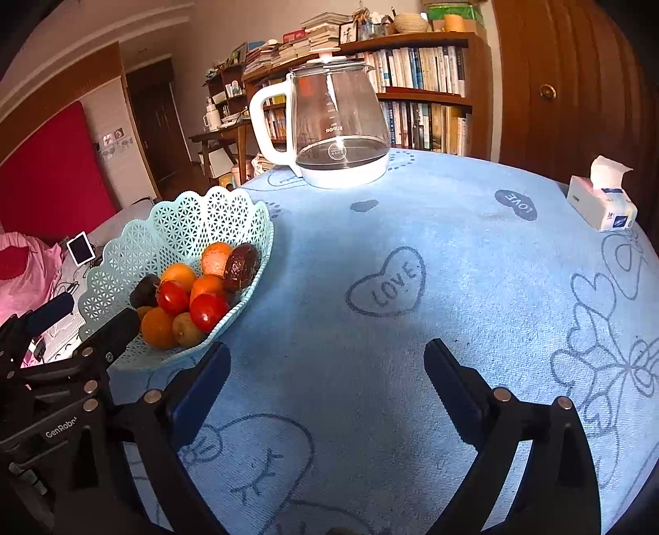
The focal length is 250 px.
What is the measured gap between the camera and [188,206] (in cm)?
26.3

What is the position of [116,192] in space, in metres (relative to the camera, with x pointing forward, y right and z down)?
(2.497, -2.935, -1.092)

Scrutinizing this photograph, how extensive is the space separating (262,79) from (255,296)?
187.5 cm

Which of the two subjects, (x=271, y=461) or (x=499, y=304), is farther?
(x=499, y=304)

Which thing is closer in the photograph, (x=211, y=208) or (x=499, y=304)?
(x=499, y=304)

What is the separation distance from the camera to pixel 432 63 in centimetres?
67.8

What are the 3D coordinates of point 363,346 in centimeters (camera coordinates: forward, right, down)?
(16.7, 2.5, 5.2)

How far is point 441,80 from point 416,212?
86.8 cm

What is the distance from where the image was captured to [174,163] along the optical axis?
13.846 ft

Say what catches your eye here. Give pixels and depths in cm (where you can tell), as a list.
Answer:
- tissue box (603,203)
- white handle (258,122): 32.2 cm
- pale green lattice basket (177,229): 26.4 cm

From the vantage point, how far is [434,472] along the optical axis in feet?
0.316

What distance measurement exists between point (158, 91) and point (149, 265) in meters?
5.705

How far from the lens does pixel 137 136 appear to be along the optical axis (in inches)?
95.46

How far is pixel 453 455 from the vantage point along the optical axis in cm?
10.1

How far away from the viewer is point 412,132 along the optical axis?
37.62 inches

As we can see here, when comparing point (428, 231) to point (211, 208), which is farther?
point (211, 208)

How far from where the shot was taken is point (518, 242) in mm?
210

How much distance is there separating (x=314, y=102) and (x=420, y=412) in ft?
1.171
